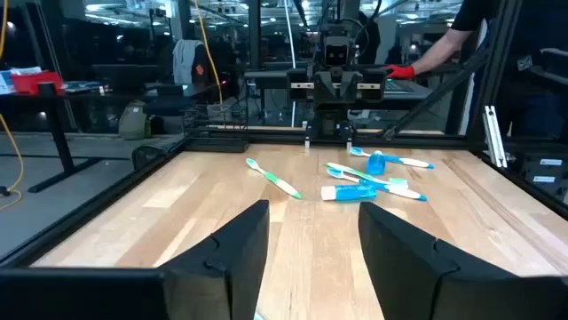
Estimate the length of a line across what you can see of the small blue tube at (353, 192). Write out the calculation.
Actual size ≈ 9.3 cm
Edge pixels: (321, 192), (376, 192)
Size in the image = 376 - 321 = 55 px
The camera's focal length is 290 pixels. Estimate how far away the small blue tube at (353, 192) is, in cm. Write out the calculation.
Distance from the camera = focal length × actual size / size in the image = 290 × 9.3 / 55 = 49.0 cm
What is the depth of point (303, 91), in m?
0.566
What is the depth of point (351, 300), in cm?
29.1
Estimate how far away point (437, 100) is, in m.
0.681
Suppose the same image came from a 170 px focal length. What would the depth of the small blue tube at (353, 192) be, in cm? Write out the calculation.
Distance from the camera = focal length × actual size / size in the image = 170 × 9.3 / 55 = 28.7 cm
